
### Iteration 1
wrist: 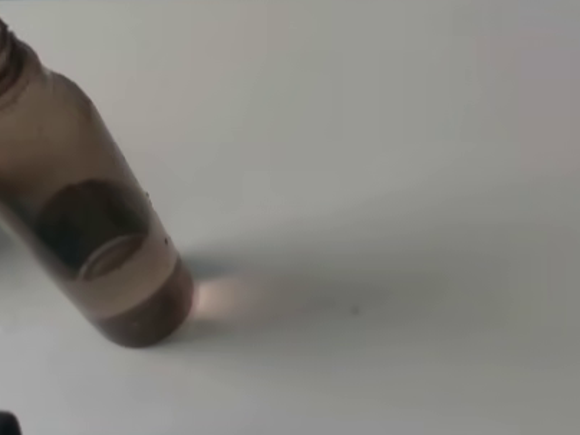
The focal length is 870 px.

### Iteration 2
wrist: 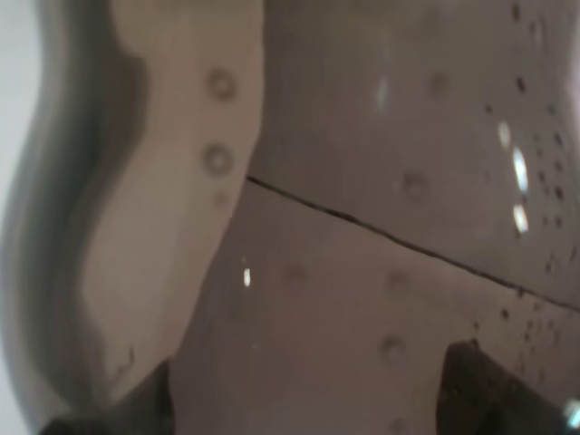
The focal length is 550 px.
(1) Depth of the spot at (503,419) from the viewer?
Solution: The spot at (503,419) sits about 90 millimeters away.
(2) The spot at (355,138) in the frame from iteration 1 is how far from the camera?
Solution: Approximately 566 millimeters.
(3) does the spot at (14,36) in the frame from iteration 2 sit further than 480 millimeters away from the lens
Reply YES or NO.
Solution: NO.
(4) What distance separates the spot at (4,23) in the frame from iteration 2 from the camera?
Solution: About 238 millimeters.
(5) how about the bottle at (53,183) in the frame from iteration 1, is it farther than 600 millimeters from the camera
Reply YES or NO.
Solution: NO.
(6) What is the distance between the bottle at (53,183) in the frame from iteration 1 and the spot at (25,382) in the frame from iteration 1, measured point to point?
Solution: approx 169 millimeters
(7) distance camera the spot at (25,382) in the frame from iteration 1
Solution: Looks like 509 millimeters.
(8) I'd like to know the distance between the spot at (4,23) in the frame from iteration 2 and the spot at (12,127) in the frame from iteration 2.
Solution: ~55 millimeters
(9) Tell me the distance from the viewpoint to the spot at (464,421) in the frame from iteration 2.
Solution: Its depth is about 103 millimeters.
